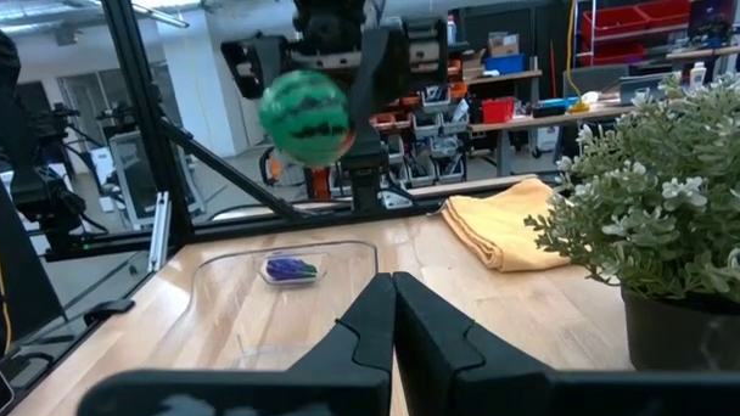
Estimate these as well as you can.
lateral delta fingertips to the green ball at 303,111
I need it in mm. Left: 41 millimetres
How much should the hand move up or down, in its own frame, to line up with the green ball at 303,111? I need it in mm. Up: 33 millimetres
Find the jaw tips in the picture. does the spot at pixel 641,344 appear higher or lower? Lower
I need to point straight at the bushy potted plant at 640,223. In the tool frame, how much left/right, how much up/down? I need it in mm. Right: 158 millimetres, down: 27 millimetres
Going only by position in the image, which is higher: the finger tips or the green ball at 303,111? The green ball at 303,111
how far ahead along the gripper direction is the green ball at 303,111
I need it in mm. 151 millimetres
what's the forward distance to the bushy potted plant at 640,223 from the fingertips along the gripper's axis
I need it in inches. 4.6 inches
